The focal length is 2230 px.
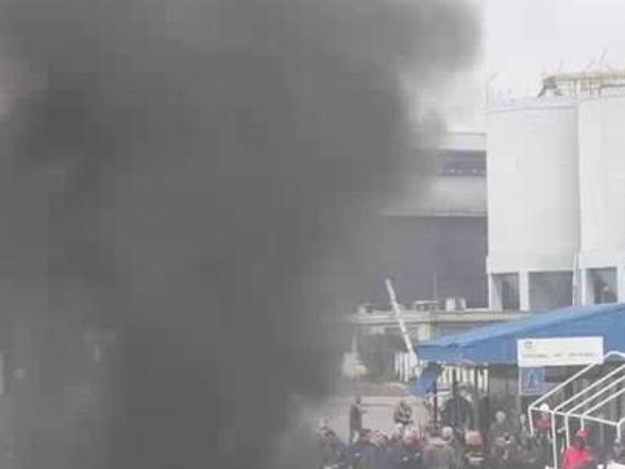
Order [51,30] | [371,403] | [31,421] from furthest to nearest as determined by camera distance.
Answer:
1. [371,403]
2. [31,421]
3. [51,30]

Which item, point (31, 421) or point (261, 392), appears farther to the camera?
point (31, 421)

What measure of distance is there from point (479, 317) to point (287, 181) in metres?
43.3

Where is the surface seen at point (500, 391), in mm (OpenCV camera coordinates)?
(4064, 3382, 48096)

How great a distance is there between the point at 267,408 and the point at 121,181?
2.62 meters

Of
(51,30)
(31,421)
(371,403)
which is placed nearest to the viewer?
(51,30)

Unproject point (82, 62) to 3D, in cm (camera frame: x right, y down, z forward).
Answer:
(-213, -160, 2083)

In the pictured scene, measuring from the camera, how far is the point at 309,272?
21776 mm

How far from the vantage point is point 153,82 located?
69.6ft

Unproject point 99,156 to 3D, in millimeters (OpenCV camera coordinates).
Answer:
(-2001, -732, 21092)

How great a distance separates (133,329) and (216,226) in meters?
1.26

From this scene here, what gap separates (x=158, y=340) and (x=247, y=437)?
1296 mm

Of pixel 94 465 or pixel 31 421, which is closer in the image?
pixel 94 465

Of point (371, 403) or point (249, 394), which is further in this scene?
point (371, 403)

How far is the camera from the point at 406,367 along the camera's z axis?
58561mm

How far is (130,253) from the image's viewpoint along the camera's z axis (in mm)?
21210

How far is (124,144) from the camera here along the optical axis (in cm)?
2107

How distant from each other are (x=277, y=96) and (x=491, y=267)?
4555 cm

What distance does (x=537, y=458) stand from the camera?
2920 cm

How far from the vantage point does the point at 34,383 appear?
82.2ft

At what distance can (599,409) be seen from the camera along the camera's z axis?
39.5 m

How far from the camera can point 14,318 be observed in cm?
2267

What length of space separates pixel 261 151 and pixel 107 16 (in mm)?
1964
